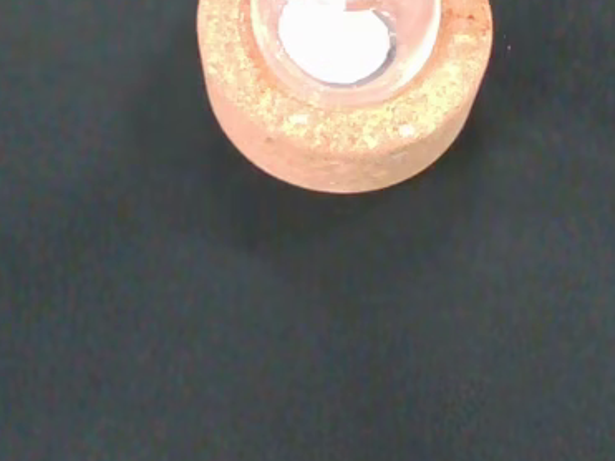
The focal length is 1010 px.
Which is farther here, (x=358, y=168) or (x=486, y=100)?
(x=486, y=100)

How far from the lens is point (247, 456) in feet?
0.85

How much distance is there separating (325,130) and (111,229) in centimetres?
6.6

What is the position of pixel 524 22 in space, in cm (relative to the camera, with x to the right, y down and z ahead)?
(6.6, -6.3, 30.3)

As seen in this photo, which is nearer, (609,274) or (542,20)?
(609,274)

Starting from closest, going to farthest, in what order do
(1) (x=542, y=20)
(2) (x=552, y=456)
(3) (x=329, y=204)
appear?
(2) (x=552, y=456)
(3) (x=329, y=204)
(1) (x=542, y=20)

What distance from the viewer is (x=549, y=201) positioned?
0.28 m

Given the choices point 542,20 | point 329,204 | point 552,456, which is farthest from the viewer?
point 542,20

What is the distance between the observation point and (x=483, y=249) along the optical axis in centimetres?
27.9

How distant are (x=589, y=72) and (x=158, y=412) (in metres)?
0.16

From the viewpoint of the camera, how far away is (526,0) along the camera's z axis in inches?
12.03

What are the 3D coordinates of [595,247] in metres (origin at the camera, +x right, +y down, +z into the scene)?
(0.080, 0.005, 0.280)

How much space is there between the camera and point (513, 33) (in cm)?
30.1

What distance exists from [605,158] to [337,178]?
0.08m

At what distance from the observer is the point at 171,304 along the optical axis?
271mm

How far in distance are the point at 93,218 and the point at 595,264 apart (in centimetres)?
13.8

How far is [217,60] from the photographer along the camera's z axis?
0.27 metres

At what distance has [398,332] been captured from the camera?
27.0 centimetres

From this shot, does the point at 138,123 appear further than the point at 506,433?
Yes

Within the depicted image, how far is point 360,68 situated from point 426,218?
0.157ft

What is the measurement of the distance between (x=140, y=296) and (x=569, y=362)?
115 mm

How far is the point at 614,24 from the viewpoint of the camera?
0.30m

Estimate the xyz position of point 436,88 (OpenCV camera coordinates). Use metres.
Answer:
(0.034, -0.037, 0.262)
